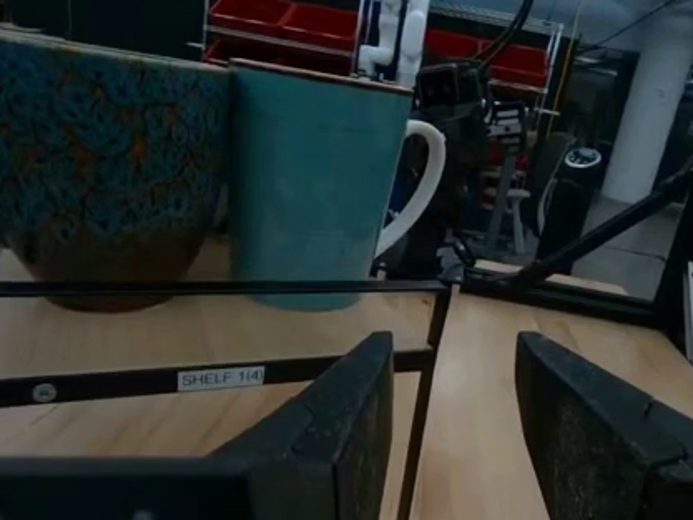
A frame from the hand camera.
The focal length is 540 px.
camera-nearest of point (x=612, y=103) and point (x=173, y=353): point (x=173, y=353)
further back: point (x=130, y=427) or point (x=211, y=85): point (x=130, y=427)
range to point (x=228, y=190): 28.6 cm
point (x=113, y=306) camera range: 25.1 cm
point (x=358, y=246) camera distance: 28.7 cm
